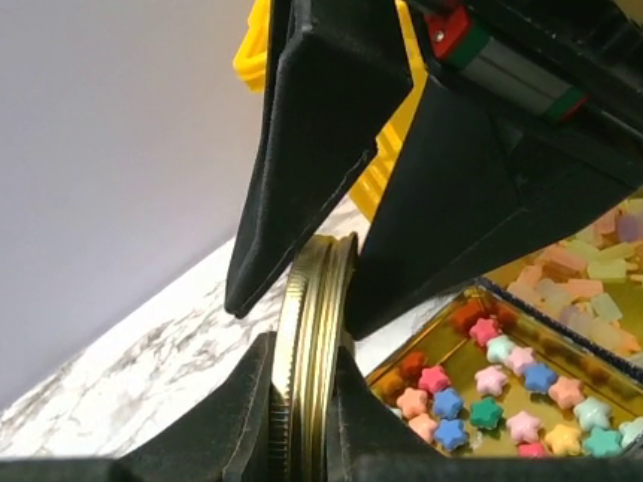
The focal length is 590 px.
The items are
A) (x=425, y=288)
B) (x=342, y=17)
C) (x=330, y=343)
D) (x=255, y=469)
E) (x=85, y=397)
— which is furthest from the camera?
(x=85, y=397)

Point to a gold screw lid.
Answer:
(305, 412)

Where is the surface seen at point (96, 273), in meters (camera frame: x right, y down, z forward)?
(-0.274, 0.041, 0.718)

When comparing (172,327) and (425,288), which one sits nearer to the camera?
(425,288)

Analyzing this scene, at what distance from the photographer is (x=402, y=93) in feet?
0.327

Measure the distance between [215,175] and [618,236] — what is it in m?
0.462

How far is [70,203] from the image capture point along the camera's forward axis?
0.671 meters

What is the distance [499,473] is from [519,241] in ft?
0.346

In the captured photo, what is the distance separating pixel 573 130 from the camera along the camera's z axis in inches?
4.28

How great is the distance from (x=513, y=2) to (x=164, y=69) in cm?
61.6

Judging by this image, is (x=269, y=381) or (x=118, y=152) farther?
(x=118, y=152)

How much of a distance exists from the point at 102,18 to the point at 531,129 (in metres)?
0.598

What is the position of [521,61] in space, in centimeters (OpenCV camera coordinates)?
(3.3, -2.9, 9.7)

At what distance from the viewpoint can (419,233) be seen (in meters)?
0.147

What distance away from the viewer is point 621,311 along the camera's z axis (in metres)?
0.423

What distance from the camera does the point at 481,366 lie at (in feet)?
1.461

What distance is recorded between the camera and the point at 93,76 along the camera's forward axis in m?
0.626

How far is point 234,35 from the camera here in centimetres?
67.2
